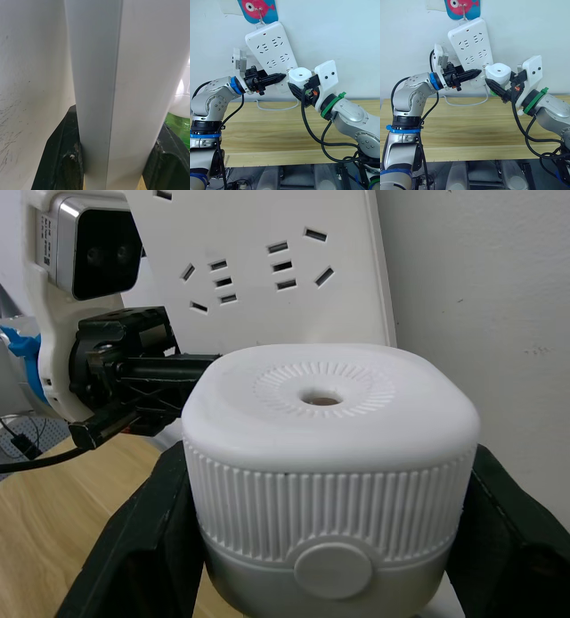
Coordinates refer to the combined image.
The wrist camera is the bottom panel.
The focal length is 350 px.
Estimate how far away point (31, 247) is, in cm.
13.5
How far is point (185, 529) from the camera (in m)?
0.07
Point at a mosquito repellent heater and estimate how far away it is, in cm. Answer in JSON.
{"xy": [330, 450], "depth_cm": 5.7}
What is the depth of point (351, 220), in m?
0.10
